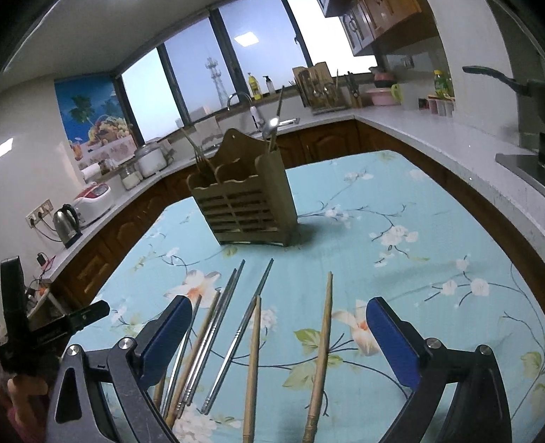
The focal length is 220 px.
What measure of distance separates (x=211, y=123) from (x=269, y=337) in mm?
1932

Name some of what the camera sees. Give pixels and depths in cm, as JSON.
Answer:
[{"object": "wooden chopsticks", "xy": [321, 350], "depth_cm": 17.2}, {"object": "spoon", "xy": [272, 126], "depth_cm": 27.9}, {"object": "wooden utensil holder", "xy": [245, 202], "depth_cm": 31.5}]

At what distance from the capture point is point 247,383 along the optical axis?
159mm

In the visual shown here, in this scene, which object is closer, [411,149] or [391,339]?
[391,339]

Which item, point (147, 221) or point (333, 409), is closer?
point (333, 409)

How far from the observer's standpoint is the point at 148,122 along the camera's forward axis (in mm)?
1978

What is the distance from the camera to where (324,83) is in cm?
133.2

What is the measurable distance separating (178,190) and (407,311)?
5.413 feet

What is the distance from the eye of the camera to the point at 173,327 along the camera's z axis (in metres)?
0.083

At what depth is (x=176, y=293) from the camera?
0.309 m

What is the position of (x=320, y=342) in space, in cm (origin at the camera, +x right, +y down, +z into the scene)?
(4.5, 11.3, 17.9)

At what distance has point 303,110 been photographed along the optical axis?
63.35 inches

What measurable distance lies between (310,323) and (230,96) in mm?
1918

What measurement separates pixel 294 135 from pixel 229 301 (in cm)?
117.4

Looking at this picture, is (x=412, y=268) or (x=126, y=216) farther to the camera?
(x=126, y=216)

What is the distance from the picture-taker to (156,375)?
0.201 ft

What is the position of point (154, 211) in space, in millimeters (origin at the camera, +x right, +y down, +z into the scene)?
(-844, -79, 1390)

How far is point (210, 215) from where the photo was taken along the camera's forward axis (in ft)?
1.195
